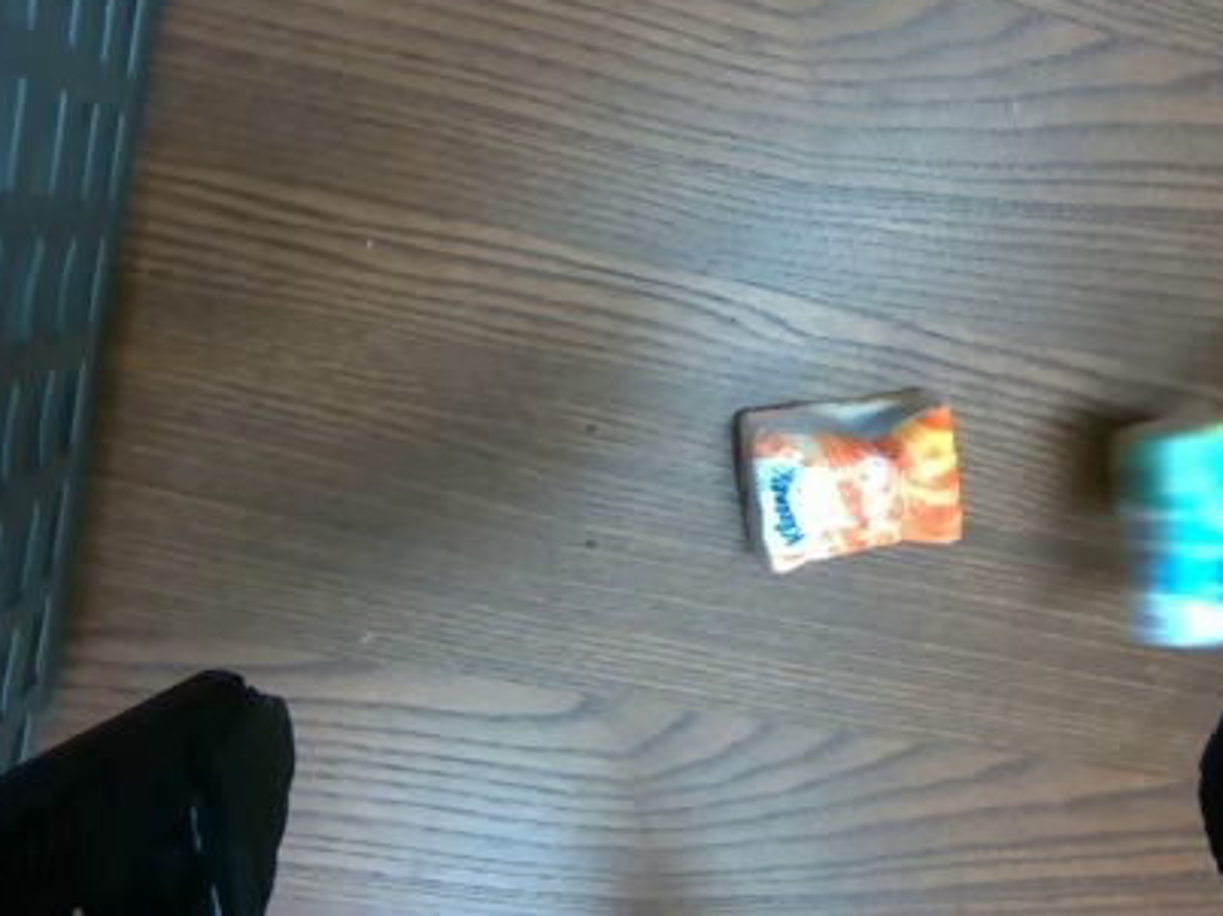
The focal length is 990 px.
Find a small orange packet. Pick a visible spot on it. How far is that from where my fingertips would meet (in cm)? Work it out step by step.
Where the fingertips would meet: pixel (727, 734), depth ≈ 9.5 cm
Small orange packet: pixel (848, 462), depth ≈ 34.1 cm
Forward = object depth - fingertip depth = 34.1 - 9.5 = 24.6 cm
Right of the fingertips ≈ 3.9 cm
Down from the fingertips ≈ -0.7 cm
Total distance = sqrt(forward^2 + right^2 + down^2) = sqrt(24.6^2 + 3.9^2 + (-0.7)^2) = 24.9 cm
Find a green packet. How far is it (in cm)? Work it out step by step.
Location: (1212, 474)
Opposite edges: (1215, 420), (1215, 644)
Span in pixels = 644 - 420 = 224 px
Real span ≈ 7.6 cm
Distance = focal length * real span / span in pixels = 990 * 7.6 / 224 = 33.6 cm
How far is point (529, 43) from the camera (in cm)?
33.7
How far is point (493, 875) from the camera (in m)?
0.373
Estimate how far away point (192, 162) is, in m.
0.327
